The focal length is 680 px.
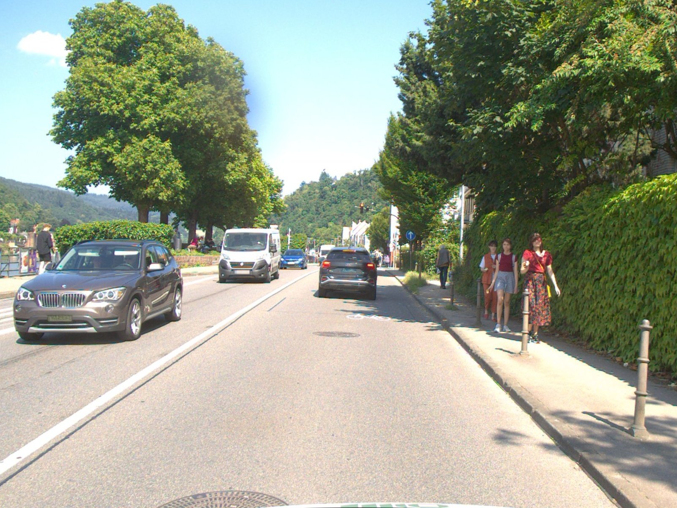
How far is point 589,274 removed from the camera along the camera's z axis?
1075cm

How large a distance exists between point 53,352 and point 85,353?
455 millimetres

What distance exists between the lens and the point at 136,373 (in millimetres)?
7840

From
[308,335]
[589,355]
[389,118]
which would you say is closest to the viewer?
[589,355]

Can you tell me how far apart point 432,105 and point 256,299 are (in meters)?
6.77

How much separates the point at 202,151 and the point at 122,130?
7581 millimetres

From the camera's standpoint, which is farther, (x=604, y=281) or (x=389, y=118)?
(x=389, y=118)

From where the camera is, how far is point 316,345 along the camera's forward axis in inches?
411

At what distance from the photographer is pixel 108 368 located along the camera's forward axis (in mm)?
8137

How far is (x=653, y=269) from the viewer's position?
8433 mm

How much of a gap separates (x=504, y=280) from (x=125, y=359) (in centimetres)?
683

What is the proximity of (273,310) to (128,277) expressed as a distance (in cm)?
491

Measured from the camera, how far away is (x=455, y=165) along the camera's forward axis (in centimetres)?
1741

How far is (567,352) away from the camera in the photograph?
9613 millimetres

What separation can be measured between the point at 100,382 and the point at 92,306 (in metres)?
3.33

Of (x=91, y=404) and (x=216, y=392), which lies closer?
(x=91, y=404)

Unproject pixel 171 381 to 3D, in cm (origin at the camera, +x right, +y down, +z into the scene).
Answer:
(-180, 130, 742)

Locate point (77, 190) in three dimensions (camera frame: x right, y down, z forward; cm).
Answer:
(-1738, -404, 4597)

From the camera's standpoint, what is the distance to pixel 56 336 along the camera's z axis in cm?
1088

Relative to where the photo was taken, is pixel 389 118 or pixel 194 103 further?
pixel 194 103

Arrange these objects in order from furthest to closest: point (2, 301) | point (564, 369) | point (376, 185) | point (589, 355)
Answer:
point (376, 185), point (2, 301), point (589, 355), point (564, 369)

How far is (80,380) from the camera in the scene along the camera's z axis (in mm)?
7462

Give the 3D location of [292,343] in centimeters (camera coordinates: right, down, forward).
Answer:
(-71, 131, 1058)
